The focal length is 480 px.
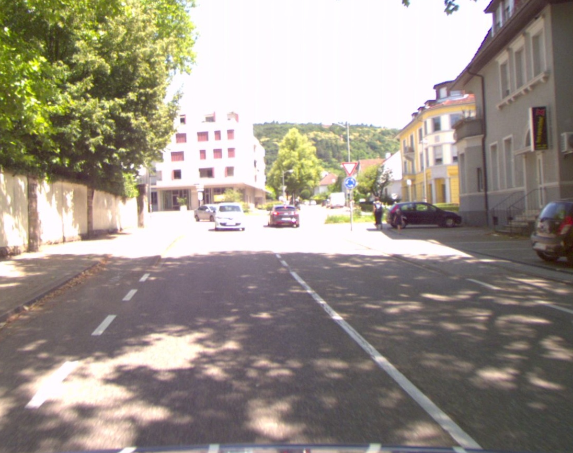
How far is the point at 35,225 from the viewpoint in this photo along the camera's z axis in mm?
14134

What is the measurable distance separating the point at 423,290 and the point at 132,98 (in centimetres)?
1295

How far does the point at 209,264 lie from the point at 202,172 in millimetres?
65598

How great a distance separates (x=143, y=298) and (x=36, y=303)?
1777 mm

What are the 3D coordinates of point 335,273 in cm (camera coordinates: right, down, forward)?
(101, 108, 1147)

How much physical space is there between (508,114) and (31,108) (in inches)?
789

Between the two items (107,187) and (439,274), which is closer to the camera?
(439,274)

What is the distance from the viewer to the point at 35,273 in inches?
411

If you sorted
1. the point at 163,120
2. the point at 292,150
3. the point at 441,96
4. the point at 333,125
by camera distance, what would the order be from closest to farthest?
1. the point at 163,120
2. the point at 333,125
3. the point at 441,96
4. the point at 292,150

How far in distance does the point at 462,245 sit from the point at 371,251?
4.30m

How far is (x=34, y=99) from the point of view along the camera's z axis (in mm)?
10467

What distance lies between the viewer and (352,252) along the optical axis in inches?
640

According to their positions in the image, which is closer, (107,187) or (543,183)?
(543,183)

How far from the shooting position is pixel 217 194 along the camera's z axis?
73.7 metres

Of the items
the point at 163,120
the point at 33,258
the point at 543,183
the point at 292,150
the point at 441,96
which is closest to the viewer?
the point at 33,258

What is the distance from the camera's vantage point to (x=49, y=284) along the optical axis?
892 centimetres

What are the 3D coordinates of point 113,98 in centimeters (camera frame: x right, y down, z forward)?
(-712, -518, 1819)

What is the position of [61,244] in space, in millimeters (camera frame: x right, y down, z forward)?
(-8212, 639, 16160)

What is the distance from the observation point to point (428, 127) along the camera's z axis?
53.7 m

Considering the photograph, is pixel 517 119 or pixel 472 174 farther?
pixel 472 174

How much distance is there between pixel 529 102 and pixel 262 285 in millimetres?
15806

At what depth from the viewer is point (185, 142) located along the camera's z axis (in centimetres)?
7375

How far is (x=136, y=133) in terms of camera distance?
58.8 feet
